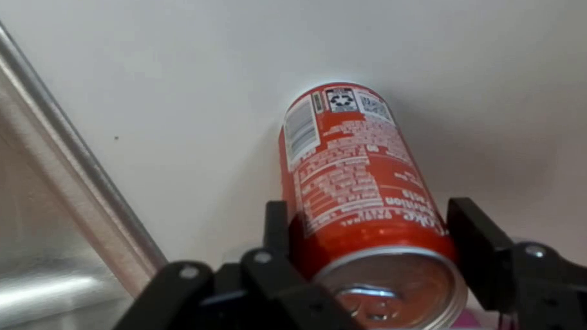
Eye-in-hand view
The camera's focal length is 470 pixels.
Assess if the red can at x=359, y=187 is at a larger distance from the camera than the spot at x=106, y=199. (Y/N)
N.

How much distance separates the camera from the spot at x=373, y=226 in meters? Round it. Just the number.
0.14

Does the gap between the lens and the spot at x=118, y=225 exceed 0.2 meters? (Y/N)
Y.

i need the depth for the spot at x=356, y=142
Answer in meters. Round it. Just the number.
0.17

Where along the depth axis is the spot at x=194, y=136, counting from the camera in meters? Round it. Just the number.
0.24

